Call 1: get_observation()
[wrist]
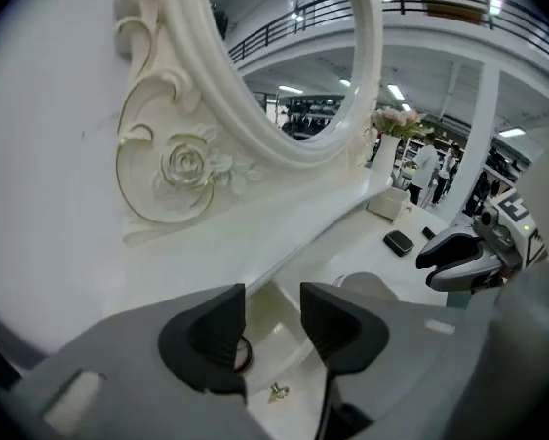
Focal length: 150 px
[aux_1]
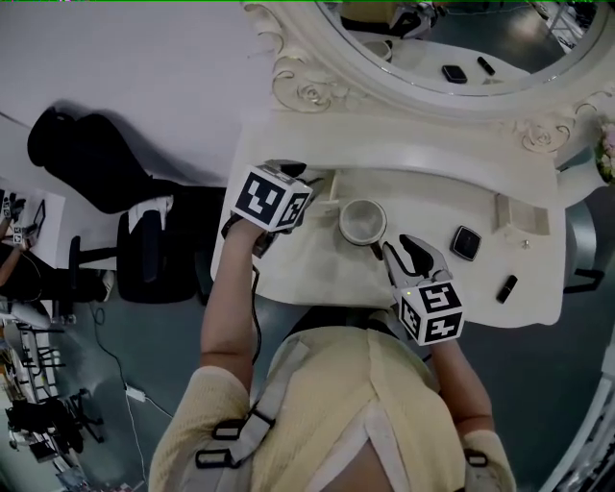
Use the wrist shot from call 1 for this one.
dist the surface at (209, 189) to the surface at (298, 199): 174 millimeters
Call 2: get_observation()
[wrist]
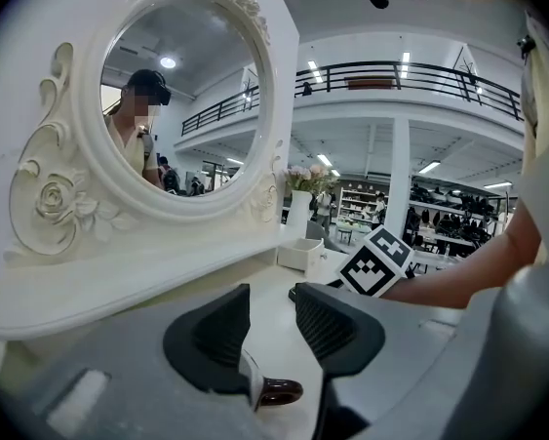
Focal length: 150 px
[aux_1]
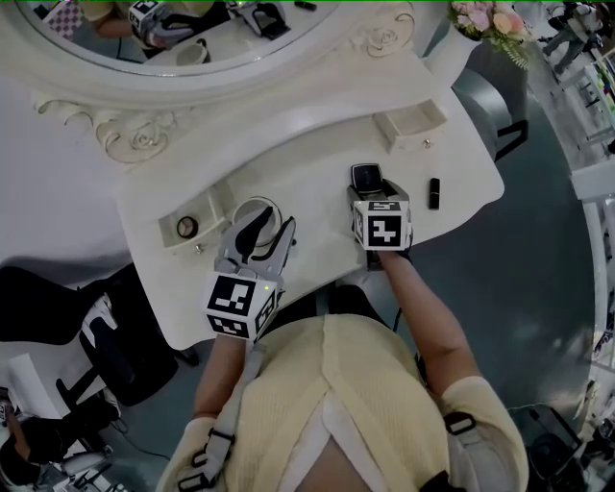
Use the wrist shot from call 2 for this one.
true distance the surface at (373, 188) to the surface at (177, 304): 5302 millimeters
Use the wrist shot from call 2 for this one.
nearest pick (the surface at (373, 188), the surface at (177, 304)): the surface at (177, 304)
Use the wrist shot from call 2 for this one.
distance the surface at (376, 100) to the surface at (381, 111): 193 millimeters
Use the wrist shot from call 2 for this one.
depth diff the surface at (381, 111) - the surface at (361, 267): 1420 millimeters
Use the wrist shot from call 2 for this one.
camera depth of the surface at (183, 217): 264 millimeters
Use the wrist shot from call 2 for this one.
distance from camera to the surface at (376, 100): 1569 millimeters
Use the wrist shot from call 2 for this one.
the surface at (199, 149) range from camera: 4135 millimeters
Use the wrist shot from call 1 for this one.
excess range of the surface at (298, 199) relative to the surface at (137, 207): 156 millimeters
